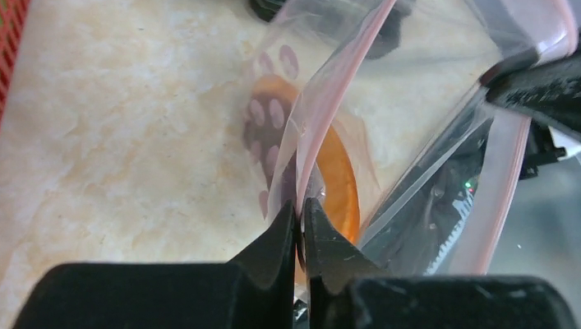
estimated depth of the point at [579, 187] = 68.5cm.
the point at [76, 36] z-depth = 37.9cm.
distant one of the point at [163, 67], the point at [558, 322] = The point at [163, 67].
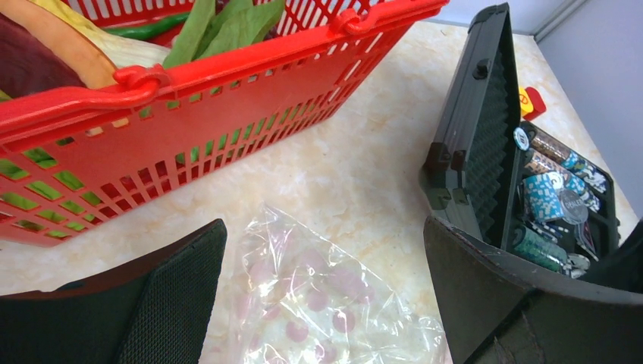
estimated depth of the point at [229, 342] = 34.1cm.
the point at [519, 317] z-depth = 7.5cm.
distant one of the point at [335, 149], the point at [238, 172] = The point at [335, 149].
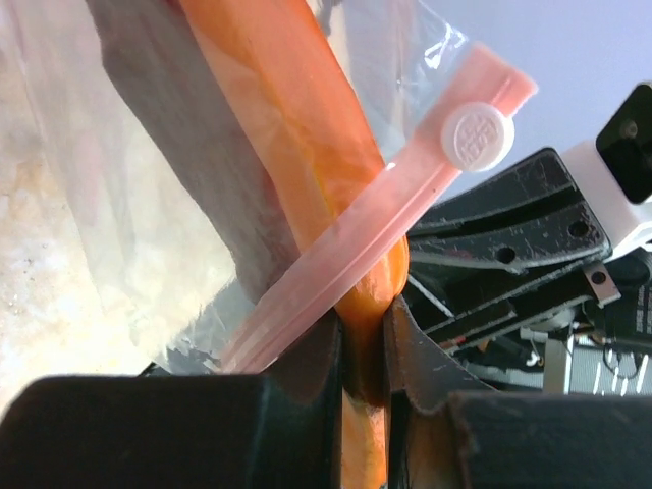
estimated depth of the point at [211, 174] = 13.2cm.
the point at [603, 30] z-depth = 60.1cm.
distant one of the point at [649, 164], the point at [289, 91] = The point at [649, 164].
